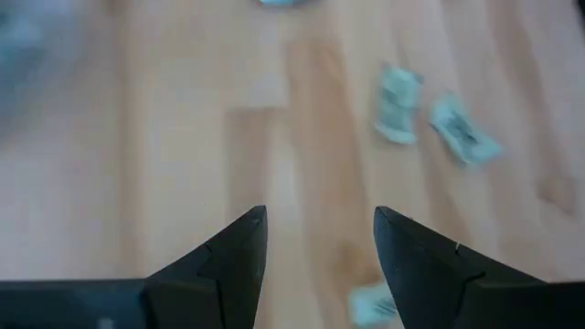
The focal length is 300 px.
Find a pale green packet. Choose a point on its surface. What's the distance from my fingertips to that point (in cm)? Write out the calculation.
Where the fingertips would meet: at (322, 219), depth ~ 11.0 cm
Pale green packet: at (473, 146), depth ~ 20.7 cm
Forward = object depth - fingertip depth = 20.7 - 11.0 = 9.7 cm
Right of the fingertips ~ 11.6 cm
Down from the fingertips ~ -3.4 cm
Straight-line distance = sqrt(forward**2 + right**2 + down**2) = sqrt(9.7**2 + 11.6**2 + (-3.4)**2) = 15.5 cm
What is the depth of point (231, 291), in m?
0.065
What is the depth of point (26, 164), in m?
0.157
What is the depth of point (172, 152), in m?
0.172
